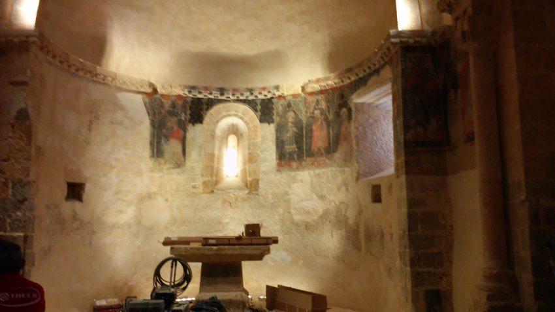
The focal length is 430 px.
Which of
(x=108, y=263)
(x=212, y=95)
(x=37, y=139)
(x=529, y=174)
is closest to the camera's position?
(x=529, y=174)

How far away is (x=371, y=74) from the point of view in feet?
25.5

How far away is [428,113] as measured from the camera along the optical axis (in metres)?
6.48

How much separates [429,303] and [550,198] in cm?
240

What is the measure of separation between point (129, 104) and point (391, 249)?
593 centimetres

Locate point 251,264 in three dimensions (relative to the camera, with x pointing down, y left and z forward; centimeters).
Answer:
(239, 58, 948)

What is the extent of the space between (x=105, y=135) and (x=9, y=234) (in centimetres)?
287

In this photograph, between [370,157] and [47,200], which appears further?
[370,157]

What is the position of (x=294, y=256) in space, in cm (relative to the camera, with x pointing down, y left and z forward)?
(212, -37, 916)

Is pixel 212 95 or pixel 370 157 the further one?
pixel 212 95

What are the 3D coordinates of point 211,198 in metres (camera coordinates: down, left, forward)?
(0.95, 1.46, 9.59)

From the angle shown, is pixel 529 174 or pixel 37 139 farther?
pixel 37 139

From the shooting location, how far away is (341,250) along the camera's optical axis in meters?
8.43

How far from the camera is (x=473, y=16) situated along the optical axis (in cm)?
493

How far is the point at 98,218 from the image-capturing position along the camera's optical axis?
819 cm

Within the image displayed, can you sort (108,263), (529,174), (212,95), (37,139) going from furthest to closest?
(212,95)
(108,263)
(37,139)
(529,174)

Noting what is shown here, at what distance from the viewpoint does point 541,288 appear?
4398 millimetres

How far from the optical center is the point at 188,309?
4938 millimetres

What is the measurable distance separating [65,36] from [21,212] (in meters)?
3.41

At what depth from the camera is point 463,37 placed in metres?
5.17

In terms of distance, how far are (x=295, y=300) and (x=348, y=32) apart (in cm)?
535

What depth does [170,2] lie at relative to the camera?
923cm

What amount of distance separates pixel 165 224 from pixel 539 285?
7006 millimetres
